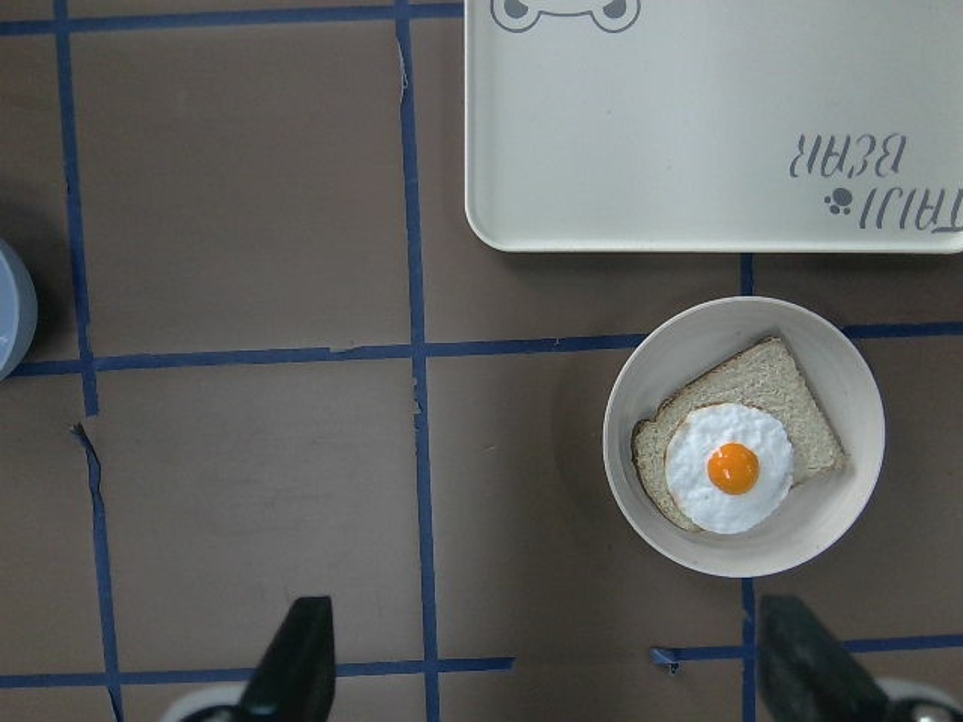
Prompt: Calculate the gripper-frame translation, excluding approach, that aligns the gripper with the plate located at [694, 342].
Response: 13.2 centimetres right / 3.5 centimetres up

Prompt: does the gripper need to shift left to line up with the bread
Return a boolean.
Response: false

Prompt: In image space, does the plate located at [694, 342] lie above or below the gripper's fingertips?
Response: above

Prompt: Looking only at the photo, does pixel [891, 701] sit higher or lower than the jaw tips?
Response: lower

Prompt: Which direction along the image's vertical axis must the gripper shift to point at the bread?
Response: up

